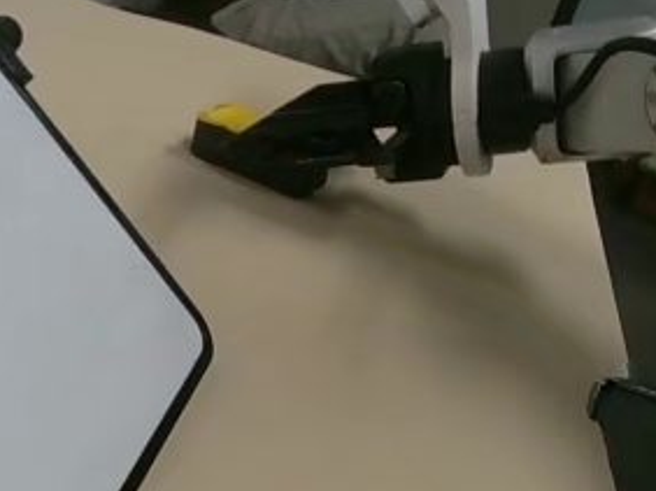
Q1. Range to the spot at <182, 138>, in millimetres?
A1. 473

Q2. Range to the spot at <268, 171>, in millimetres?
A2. 443

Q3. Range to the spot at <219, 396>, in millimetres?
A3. 289

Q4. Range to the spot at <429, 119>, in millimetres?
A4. 427

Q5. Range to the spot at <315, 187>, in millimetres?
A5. 446

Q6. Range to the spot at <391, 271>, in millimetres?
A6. 402

